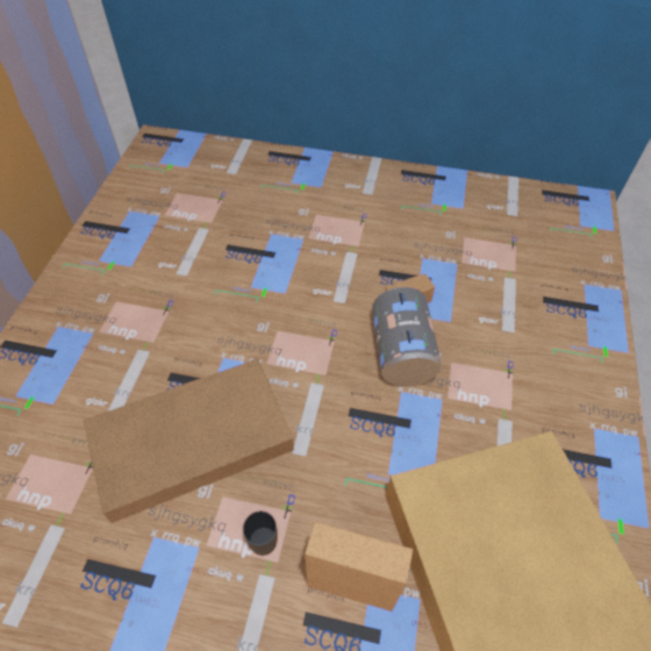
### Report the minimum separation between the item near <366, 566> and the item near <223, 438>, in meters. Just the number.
0.123

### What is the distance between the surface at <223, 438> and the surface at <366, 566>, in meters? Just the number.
0.237

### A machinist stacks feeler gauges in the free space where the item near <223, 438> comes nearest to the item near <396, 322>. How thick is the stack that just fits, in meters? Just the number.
0.132

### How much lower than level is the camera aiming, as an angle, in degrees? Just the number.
53

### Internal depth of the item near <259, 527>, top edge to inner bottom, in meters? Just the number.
0.046

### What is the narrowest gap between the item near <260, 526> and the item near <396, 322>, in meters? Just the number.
0.218

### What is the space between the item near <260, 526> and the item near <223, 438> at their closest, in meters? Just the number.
0.067

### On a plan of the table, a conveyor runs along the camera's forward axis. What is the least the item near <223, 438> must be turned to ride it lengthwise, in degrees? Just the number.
66

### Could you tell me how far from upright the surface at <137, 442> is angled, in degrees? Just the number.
90

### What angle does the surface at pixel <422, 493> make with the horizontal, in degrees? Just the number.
0

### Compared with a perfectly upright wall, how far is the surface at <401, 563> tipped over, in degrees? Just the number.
90

